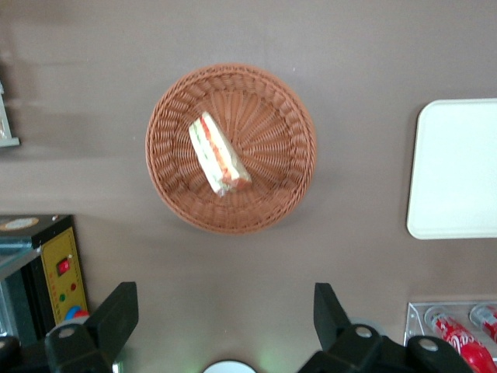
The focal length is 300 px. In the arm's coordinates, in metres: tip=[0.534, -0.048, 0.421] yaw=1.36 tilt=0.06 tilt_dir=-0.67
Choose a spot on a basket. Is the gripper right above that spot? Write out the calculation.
Basket: at (283, 186)
Going straight down, the gripper lands at: (247, 178)
Gap right in the picture ≈ 0.066 m
Gap up in the picture ≈ -0.029 m
Picture right, in the arm's axes = (cos(yaw), sin(yaw)) = (cos(1.36), sin(1.36)) = (0.209, 0.978)
Picture up, in the arm's axes = (-sin(yaw), cos(yaw)) = (-0.978, 0.209)
Move = gap right × picture right + gap up × picture up = 0.066 × (0.209, 0.978) + (-0.029) × (-0.978, 0.209) = (0.042, 0.058) m
Goal = tip + move = (0.534, -0.048) + (0.042, 0.058) = (0.576, 0.010) m
Length of the move = √(0.042² + 0.058²) = 0.072 m
Lined up (within 0.02 m)? 0.072 ≥ 0.02, so no
